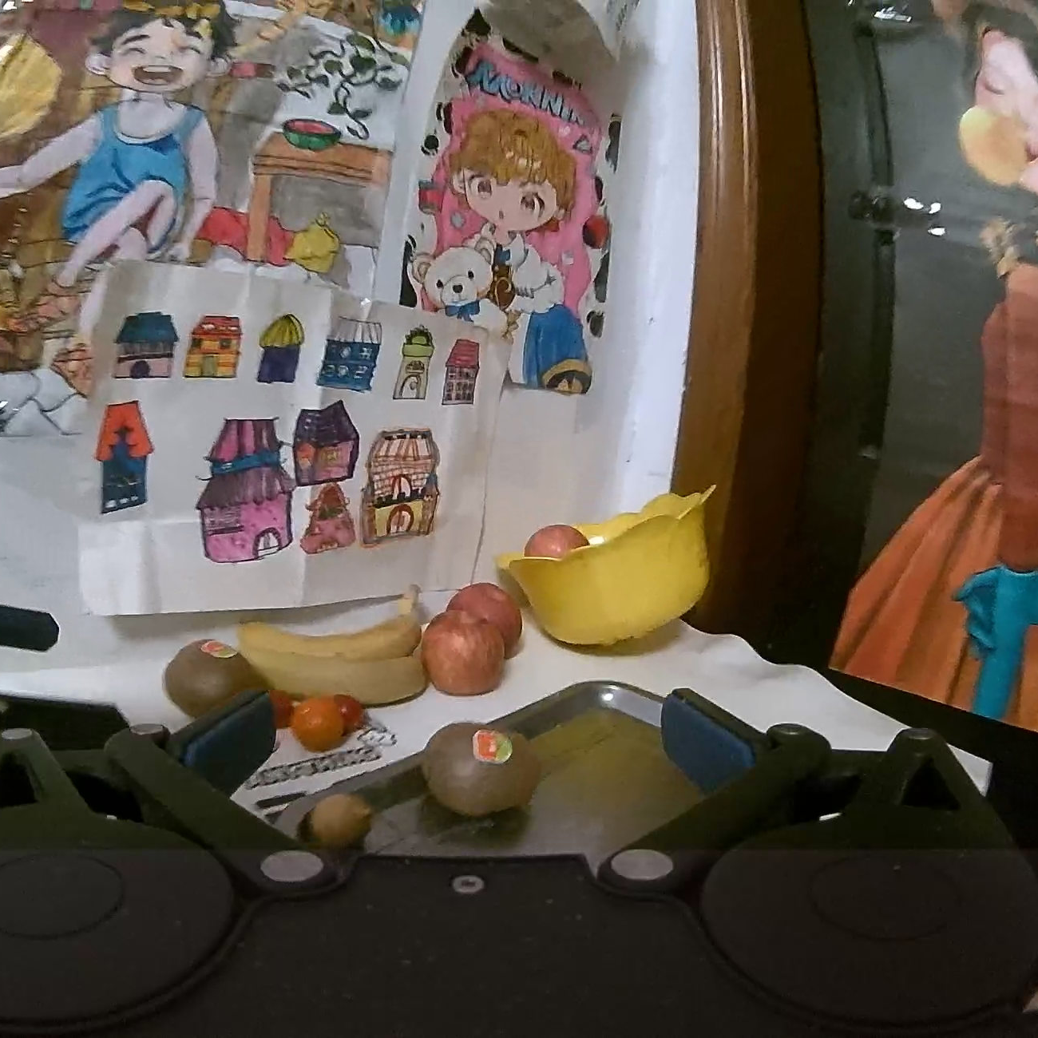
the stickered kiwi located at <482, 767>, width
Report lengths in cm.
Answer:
6.6 cm
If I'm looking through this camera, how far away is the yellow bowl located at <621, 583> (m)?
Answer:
0.486 m
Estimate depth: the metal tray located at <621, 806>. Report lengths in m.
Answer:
0.330 m
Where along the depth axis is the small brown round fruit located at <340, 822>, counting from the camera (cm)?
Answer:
26.9 cm
